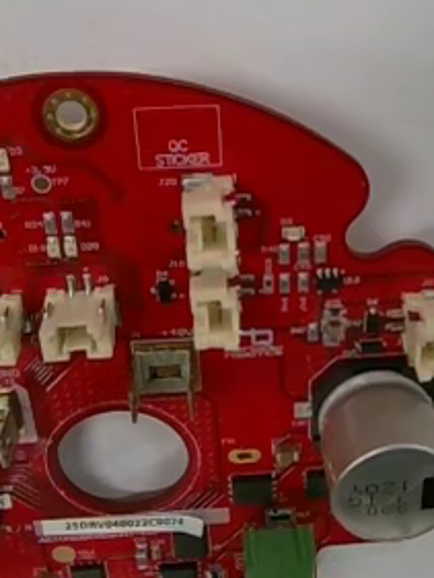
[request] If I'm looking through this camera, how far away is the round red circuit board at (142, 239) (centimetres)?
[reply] 9.6 cm
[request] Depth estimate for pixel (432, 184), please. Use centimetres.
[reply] 10.6 cm
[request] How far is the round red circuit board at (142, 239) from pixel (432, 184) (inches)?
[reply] 1.6 in
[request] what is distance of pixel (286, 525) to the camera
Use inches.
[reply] 4.7 in
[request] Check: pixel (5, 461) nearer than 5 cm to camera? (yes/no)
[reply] no
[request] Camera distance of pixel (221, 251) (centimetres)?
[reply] 9.2 cm
